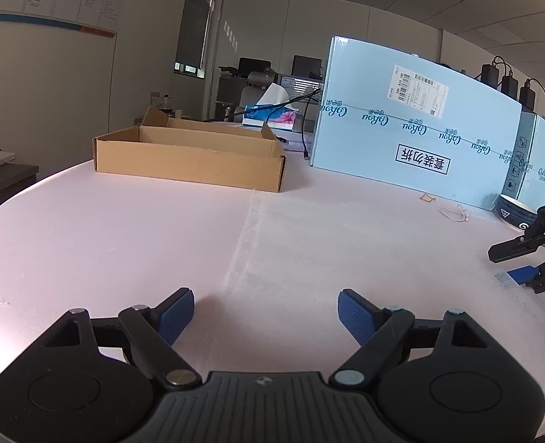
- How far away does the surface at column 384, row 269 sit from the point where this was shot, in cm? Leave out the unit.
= 24.0
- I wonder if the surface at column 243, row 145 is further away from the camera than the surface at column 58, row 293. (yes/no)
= yes
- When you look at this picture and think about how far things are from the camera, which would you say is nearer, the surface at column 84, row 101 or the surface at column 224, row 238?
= surface at column 224, row 238
